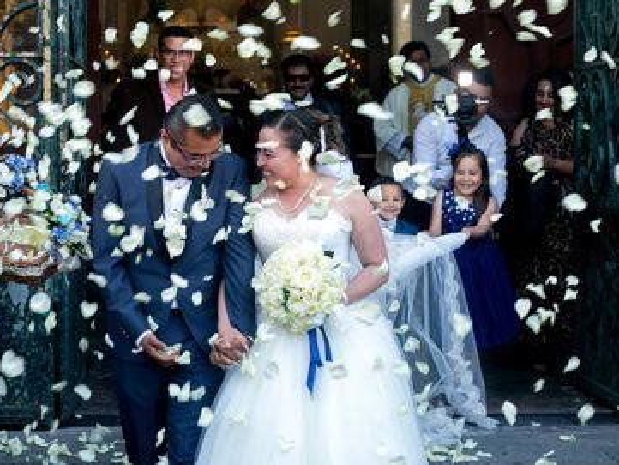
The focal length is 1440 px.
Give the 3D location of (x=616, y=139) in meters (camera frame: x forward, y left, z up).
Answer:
(7.96, -1.67, 0.51)

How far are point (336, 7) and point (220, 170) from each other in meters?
10.1

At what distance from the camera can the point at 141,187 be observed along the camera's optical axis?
19.6ft

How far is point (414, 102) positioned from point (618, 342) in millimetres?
3204

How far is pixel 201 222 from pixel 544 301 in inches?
167

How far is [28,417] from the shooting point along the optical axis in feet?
24.8

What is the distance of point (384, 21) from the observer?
14.9 meters

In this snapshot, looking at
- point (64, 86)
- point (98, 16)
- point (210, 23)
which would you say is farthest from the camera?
point (210, 23)

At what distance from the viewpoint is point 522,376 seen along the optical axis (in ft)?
31.0

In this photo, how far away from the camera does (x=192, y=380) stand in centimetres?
599

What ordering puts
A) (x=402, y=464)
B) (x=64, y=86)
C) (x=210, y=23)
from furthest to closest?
(x=210, y=23), (x=64, y=86), (x=402, y=464)

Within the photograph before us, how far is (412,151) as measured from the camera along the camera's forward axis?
33.7 feet

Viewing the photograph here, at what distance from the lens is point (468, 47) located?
39.0ft

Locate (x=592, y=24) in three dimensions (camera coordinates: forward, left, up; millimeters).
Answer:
(8333, -1620, 1190)

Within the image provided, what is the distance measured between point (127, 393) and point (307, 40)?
167cm

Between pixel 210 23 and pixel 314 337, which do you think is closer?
pixel 314 337

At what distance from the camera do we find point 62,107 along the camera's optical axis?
747 centimetres

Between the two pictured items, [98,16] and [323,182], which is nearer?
[323,182]

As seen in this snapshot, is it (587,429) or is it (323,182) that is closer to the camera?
(323,182)

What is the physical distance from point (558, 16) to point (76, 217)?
6.58m

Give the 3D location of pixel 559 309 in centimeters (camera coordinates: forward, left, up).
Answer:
(955, -164, -50)

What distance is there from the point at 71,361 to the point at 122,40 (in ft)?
21.2

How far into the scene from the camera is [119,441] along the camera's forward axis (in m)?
7.37
